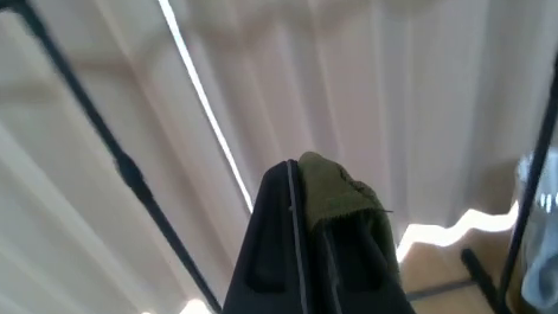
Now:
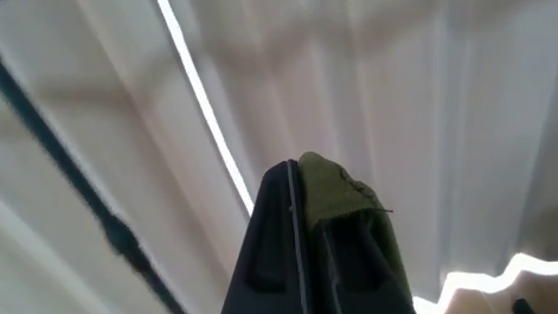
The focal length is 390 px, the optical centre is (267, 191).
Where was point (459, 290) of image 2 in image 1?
[416, 244]
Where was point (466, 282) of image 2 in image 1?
[421, 234]
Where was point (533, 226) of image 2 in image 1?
[478, 183]
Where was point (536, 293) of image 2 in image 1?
[480, 242]
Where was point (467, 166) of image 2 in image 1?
[413, 129]
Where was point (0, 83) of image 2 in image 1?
[47, 49]
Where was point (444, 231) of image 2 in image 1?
[399, 187]
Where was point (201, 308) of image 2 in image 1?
[197, 258]
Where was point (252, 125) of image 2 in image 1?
[233, 93]
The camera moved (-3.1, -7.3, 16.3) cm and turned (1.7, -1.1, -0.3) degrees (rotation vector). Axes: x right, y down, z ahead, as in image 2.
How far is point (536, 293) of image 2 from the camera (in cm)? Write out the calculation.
Same point in image 1: (480, 242)
Lens distortion: small
With the camera's turn undone = (480, 242) rotated by (-1.7, 1.1, 0.3) degrees = (490, 256)
Disparity in x = 490 - 536 = -46 px
Pixels from centre = 490 - 267 = 223 px
Depth = (focal length * move right - pixels from centre * move ahead) / disparity = (390 * (-3.1) - 223 * 16.3) / (-46) = (-1209 - 3634.9) / (-46) = -4843.9 / (-46) = 105.3 cm
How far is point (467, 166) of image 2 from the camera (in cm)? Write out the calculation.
Same point in image 1: (413, 129)
Lens distortion: small
With the camera's turn undone = (413, 129) rotated by (-1.7, 1.1, 0.3) degrees = (421, 141)
Disparity in x = 421 - 467 = -46 px
Pixels from centre = 421 - 267 = 154 px
Depth = (focal length * move right - pixels from centre * move ahead) / disparity = (390 * (-3.1) - 154 * 16.3) / (-46) = (-1209 - 2510.2) / (-46) = -3719.2 / (-46) = 80.9 cm
